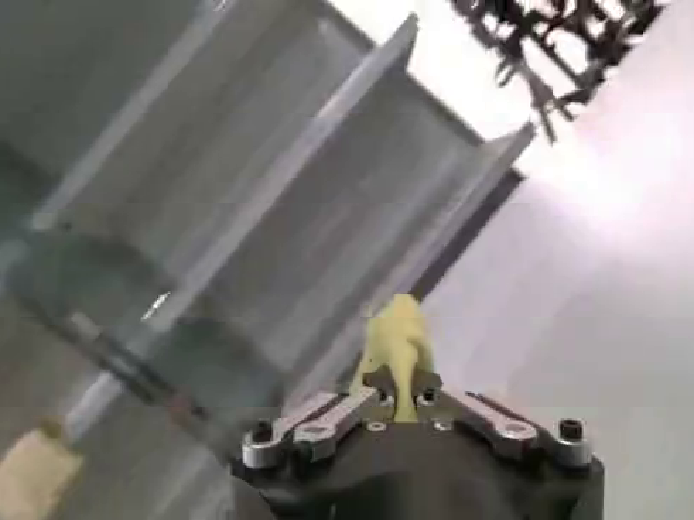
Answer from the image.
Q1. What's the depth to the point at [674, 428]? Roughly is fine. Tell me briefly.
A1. About 18 centimeters from the camera.

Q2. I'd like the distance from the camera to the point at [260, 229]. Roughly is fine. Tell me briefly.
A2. It's about 138 centimeters away.

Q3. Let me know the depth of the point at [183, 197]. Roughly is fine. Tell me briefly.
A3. I'd estimate 139 centimeters.

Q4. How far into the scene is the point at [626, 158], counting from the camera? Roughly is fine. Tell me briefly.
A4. Depth: 38 centimeters.

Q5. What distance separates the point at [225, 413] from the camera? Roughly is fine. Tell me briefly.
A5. I'd say 98 centimeters.

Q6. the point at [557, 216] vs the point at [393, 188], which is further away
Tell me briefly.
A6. The point at [393, 188] is more distant.

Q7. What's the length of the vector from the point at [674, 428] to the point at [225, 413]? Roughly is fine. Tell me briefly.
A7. I get 92 centimeters.

